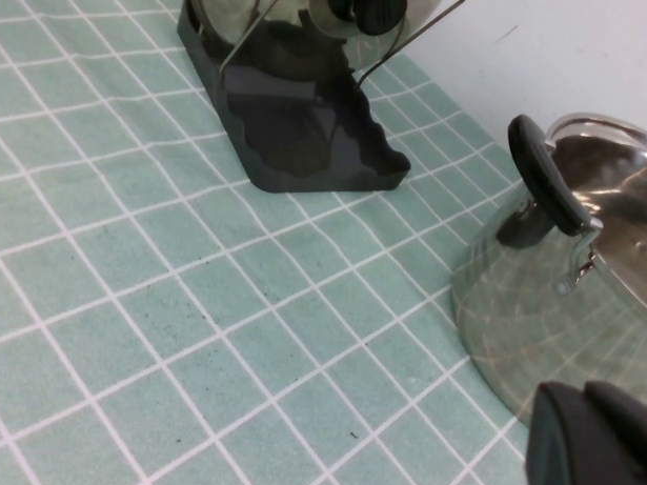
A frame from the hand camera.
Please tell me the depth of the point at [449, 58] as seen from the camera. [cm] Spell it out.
sixty-seven centimetres
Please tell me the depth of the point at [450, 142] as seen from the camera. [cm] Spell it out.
sixty-one centimetres
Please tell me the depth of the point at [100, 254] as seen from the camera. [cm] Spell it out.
thirty-seven centimetres
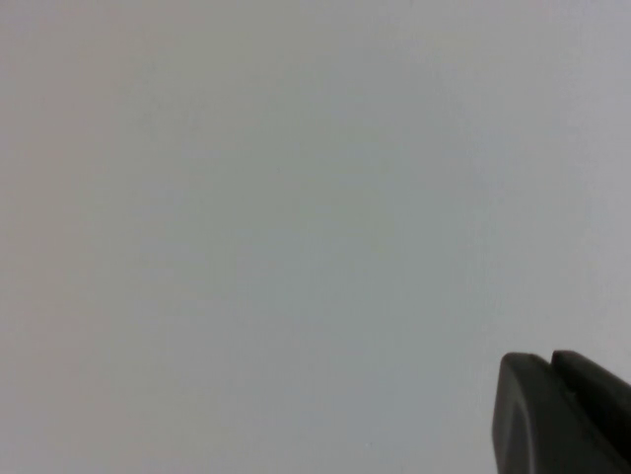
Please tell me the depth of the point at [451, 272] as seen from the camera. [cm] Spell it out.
fifty-five centimetres
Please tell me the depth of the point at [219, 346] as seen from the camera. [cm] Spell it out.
fifty-four centimetres
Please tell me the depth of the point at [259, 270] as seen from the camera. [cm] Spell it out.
fifty-three centimetres
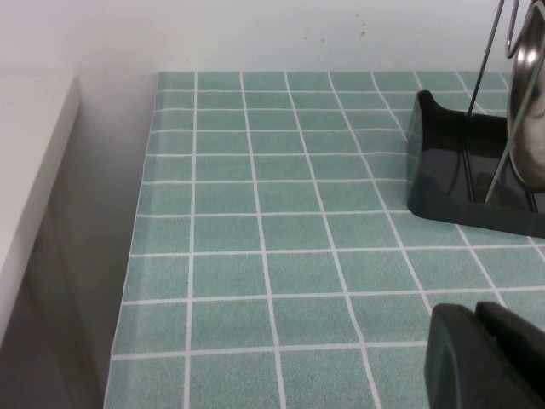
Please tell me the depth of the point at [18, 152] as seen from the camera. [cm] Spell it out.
forty-four centimetres
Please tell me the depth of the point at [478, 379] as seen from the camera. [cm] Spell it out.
eight centimetres
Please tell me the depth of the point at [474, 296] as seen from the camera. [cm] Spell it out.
thirty-five centimetres
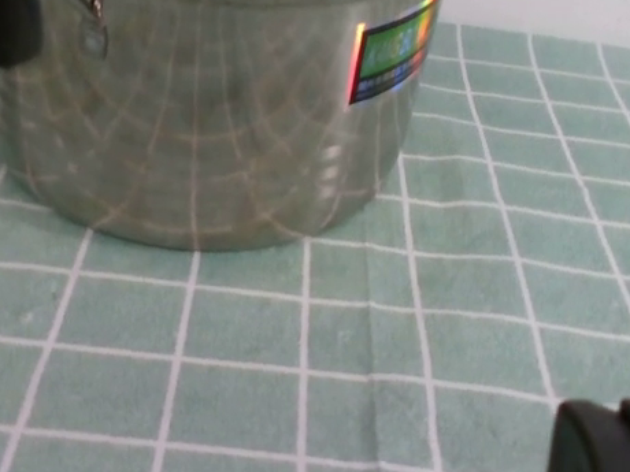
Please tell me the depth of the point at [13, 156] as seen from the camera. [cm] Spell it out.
thirty-six centimetres
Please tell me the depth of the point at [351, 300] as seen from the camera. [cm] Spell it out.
thirty-seven centimetres
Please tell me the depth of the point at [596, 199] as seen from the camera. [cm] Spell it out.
forty-six centimetres
